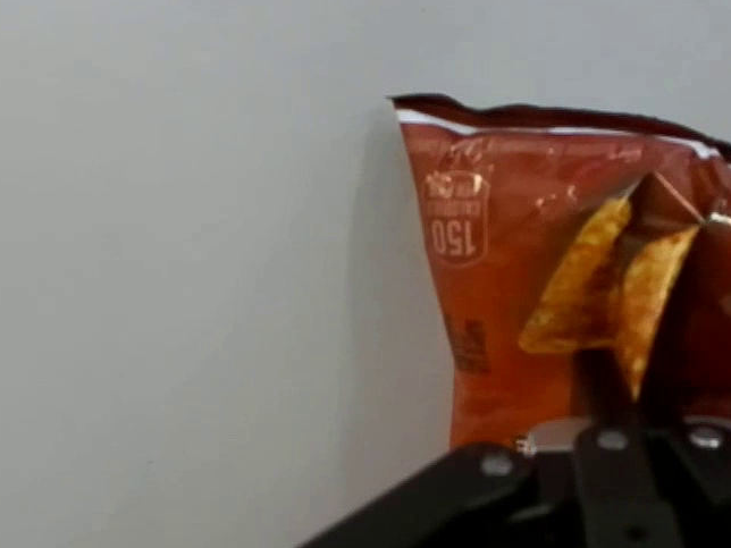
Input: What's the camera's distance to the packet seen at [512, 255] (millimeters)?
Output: Approximately 155 millimeters.
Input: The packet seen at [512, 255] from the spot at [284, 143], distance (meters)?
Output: It comes to 0.066 meters.
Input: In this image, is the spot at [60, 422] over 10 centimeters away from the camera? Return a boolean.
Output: true
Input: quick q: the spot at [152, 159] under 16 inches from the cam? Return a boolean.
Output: true
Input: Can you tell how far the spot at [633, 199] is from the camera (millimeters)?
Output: 145 millimeters from the camera.
